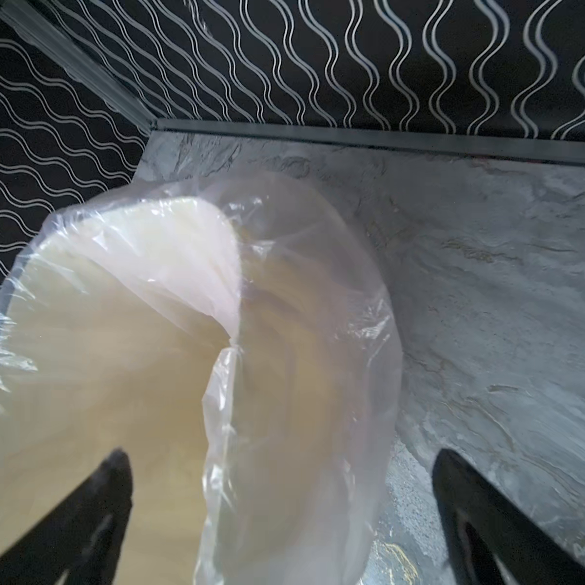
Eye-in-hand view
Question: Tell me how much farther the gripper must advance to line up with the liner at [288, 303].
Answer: ~6.4 centimetres

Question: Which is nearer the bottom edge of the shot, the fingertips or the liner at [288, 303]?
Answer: the fingertips

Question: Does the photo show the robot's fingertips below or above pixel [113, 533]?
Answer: above

